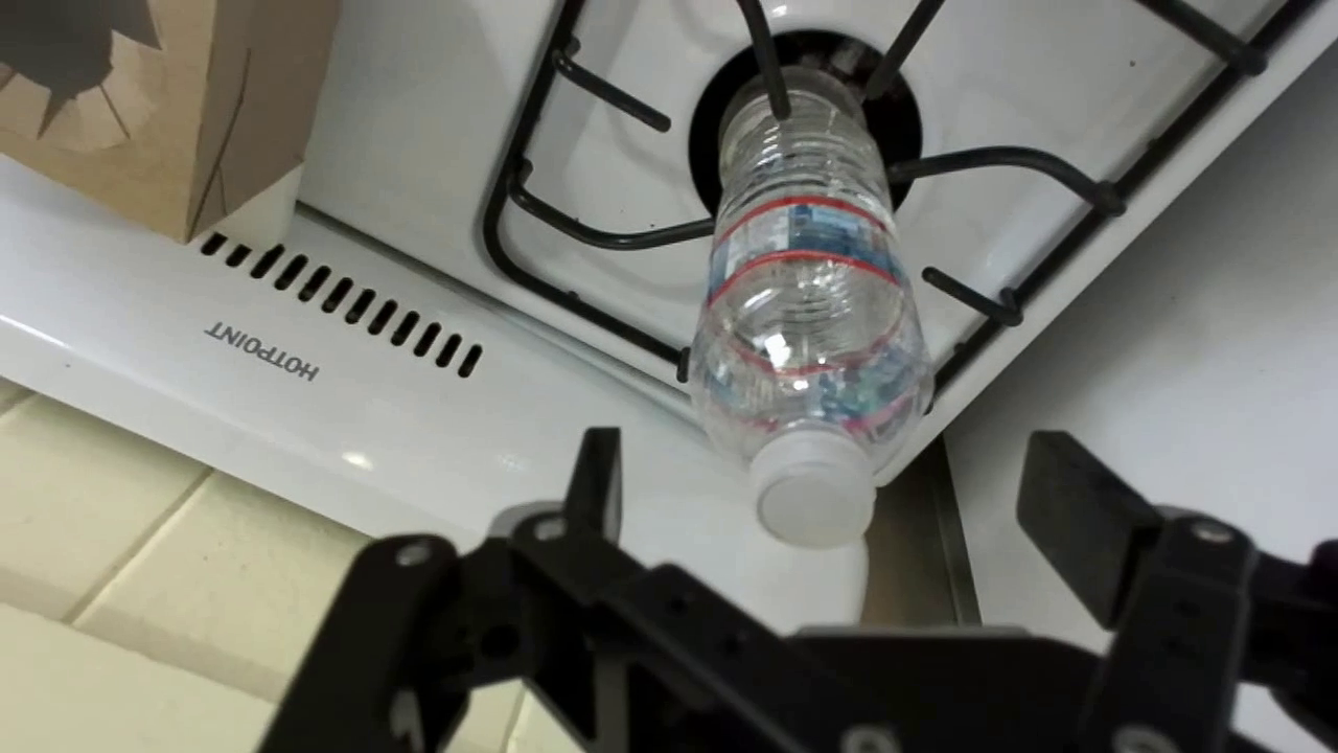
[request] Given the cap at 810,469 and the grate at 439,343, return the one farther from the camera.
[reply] the grate
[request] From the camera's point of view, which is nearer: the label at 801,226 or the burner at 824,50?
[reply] the label
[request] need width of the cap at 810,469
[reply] 1.0 inches
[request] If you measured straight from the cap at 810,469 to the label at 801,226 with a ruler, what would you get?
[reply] 3.1 inches
